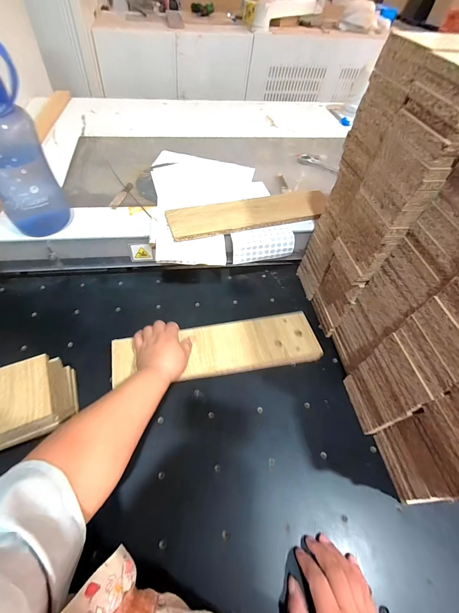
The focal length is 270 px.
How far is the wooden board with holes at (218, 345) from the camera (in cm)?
49.9
